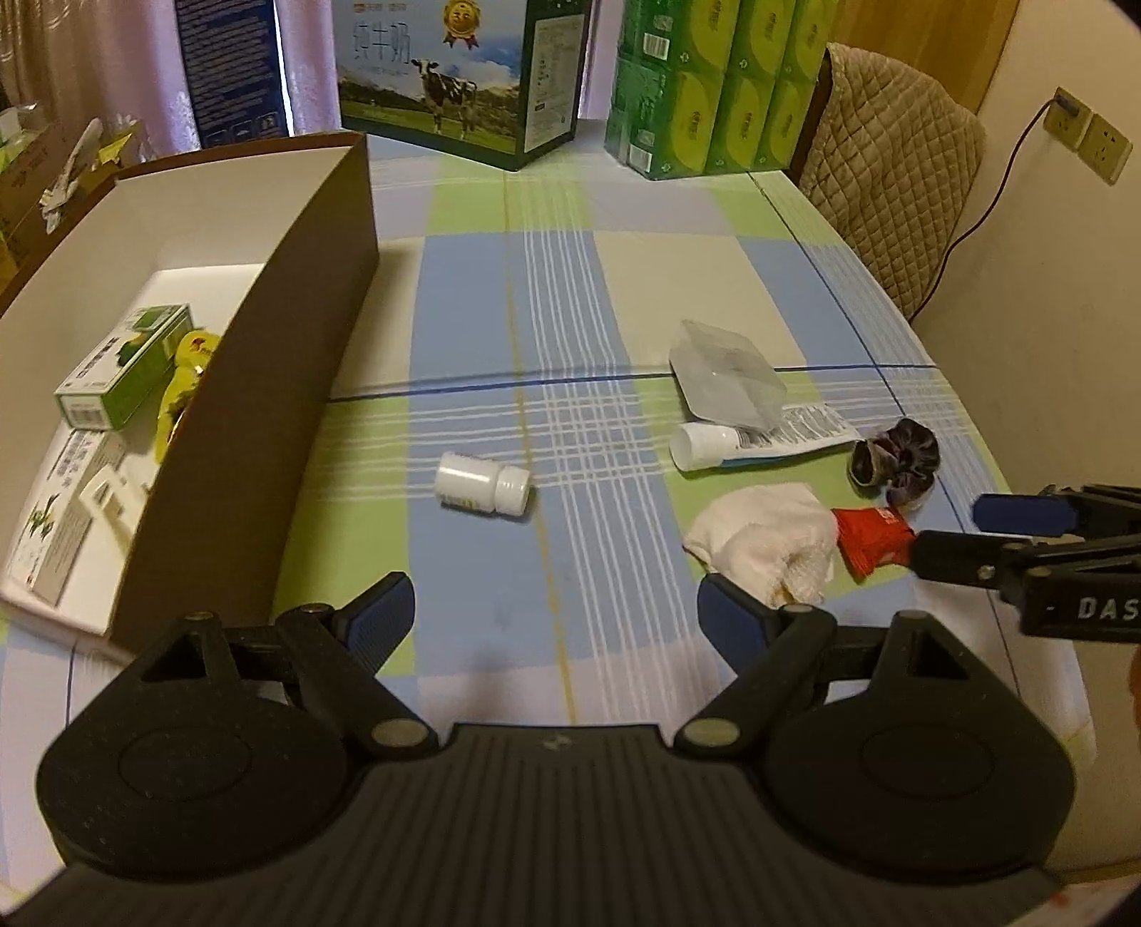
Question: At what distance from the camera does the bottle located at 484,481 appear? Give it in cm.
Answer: It's about 26.1 cm away.

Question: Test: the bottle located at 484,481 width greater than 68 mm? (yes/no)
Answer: No.

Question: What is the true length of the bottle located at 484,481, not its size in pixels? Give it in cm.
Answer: Best guess, 4.9 cm.

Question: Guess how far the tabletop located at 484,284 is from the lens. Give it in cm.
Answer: Roughly 37.8 cm from the viewpoint.

